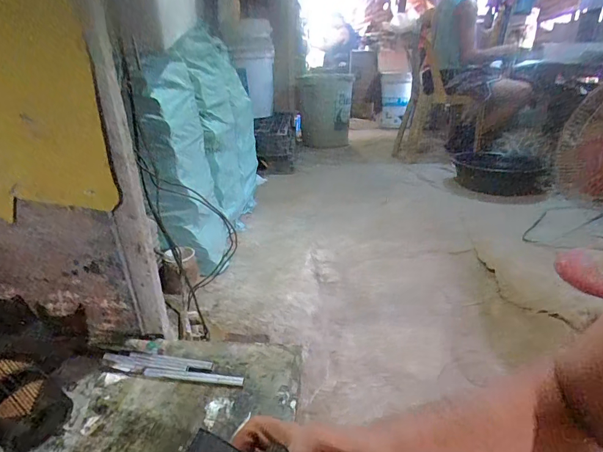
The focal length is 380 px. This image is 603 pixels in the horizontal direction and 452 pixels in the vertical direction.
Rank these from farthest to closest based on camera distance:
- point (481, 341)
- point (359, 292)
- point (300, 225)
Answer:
point (300, 225) → point (359, 292) → point (481, 341)

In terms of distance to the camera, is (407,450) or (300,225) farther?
(300,225)

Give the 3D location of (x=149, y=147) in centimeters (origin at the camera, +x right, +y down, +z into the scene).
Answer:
(-38.6, -20.0, 97.1)

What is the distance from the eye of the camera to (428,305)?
1.293m

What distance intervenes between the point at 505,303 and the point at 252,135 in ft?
4.239

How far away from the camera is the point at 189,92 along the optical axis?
44.98 inches

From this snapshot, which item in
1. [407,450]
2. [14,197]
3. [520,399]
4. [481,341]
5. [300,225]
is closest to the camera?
[407,450]

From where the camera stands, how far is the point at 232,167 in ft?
4.983

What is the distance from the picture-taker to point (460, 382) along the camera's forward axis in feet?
3.604

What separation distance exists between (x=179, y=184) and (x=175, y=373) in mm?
632

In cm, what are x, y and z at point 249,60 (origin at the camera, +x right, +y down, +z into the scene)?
(-27.6, -88.2, 202.5)

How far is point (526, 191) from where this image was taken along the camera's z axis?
1845 millimetres

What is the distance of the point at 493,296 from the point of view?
1242 mm

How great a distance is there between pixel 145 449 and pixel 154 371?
130 mm

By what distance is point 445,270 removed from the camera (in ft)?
4.483

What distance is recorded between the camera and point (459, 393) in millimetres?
1074

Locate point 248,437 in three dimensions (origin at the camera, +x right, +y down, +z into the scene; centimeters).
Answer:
(-4.1, 16.3, 29.4)

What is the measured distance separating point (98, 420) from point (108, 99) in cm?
45.4

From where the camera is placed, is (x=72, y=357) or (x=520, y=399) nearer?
(x=72, y=357)

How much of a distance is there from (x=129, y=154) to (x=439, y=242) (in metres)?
1.190

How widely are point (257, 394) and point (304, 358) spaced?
0.541 metres

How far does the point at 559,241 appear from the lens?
1334 millimetres

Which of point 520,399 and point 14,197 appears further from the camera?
point 520,399
